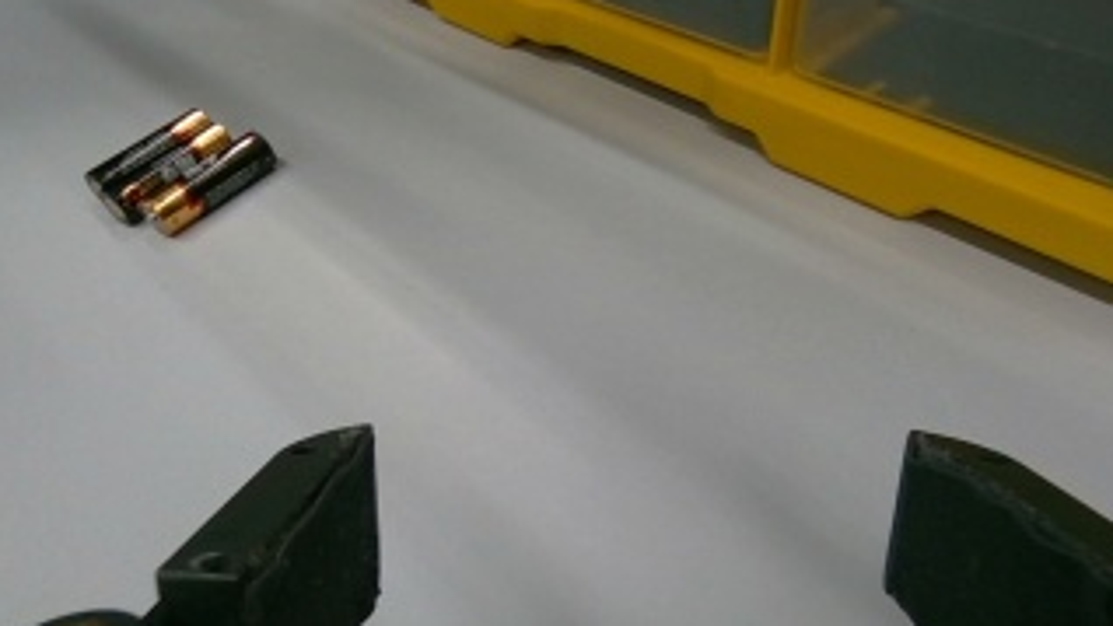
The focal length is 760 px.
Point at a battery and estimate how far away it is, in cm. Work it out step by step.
Position in the image: (197, 197)
Endpoints: (154, 224), (267, 147)
Span in the image = √((267 - 154)² + (224 - 147)²) = 137 px
Real span ≈ 4.9 cm
Distance = focal length · real span / span in the image = 760 · 4.9 / 137 = 27.2 cm
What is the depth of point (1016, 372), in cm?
19.0
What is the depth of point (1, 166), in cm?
30.6
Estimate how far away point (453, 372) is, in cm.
20.8
